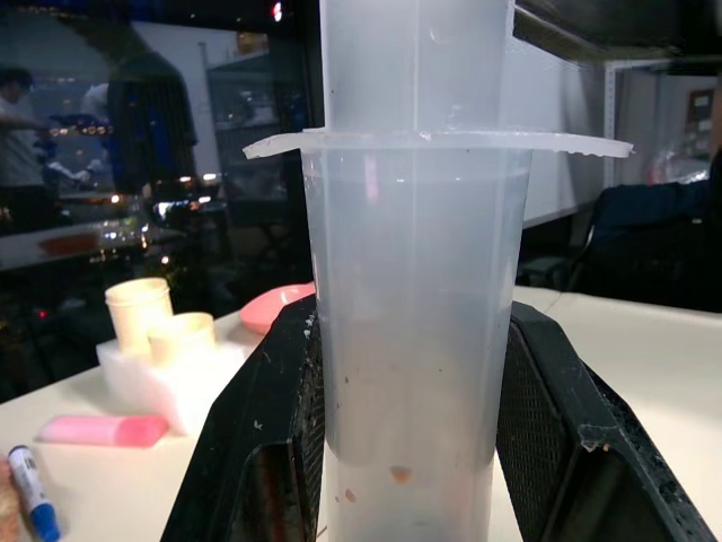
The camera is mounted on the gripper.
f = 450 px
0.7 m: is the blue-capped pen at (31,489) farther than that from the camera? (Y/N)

N

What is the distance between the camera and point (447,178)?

0.066 m

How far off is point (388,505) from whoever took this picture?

0.082 m

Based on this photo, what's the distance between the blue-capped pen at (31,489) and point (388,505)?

0.385 m

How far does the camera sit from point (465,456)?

0.080 m

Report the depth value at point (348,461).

0.084 m

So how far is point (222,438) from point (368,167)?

0.044 m

